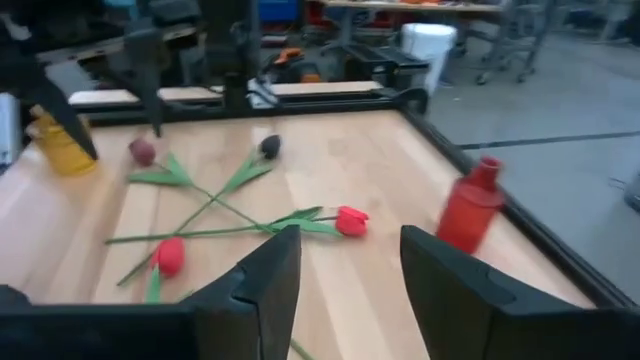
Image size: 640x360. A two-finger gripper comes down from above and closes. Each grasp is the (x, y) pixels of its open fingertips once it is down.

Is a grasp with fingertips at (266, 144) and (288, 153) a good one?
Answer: Yes

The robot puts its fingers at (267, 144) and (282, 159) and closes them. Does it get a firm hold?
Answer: Yes

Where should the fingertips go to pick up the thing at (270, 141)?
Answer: [[253, 158], [288, 146]]

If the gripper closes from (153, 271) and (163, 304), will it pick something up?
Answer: No

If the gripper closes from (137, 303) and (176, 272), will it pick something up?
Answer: No

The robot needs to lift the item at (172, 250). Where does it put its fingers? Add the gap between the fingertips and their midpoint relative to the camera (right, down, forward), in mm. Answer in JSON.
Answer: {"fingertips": [[144, 268], [188, 276]], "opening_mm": 51, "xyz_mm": [-172, 101, 357]}

